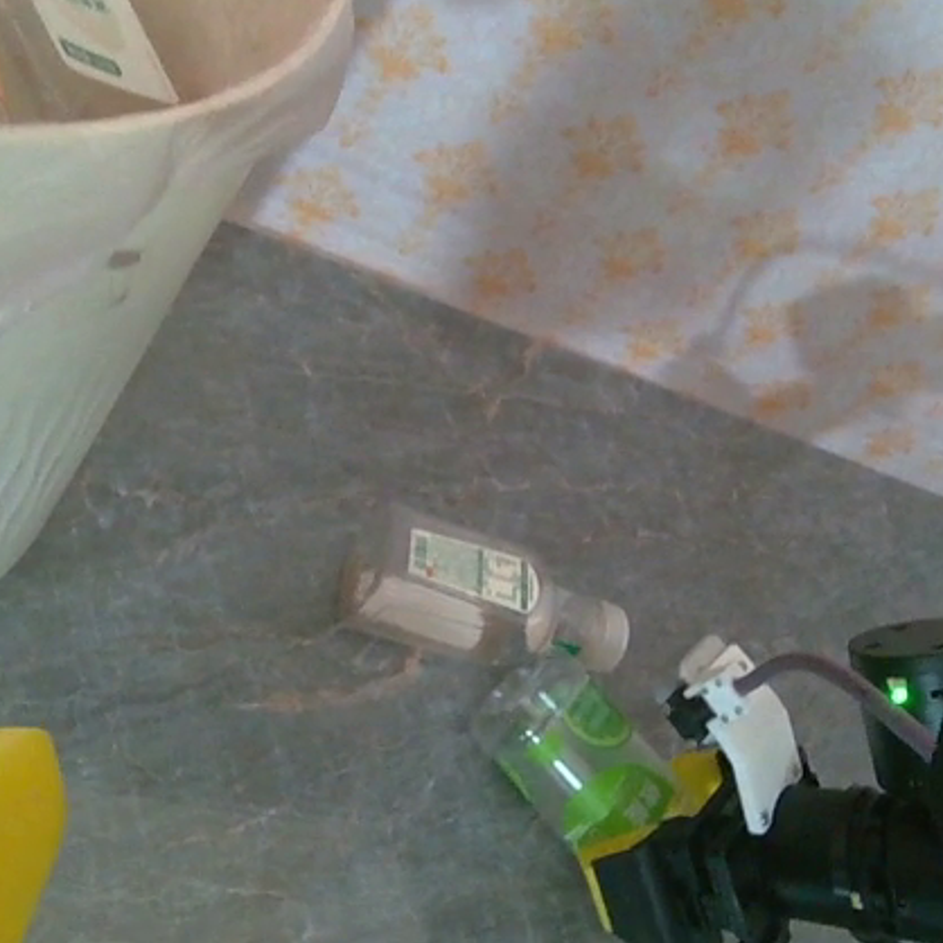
Q1. Of the two upright gridlines in a rule-of-thirds overlay, which one, left or right, is closer to the bin at x=3, y=267?
A1. Left.

Q2. After exchanging the two side halves of this picture, would the left half contain the part of the bin at x=3, y=267?
A2. No.

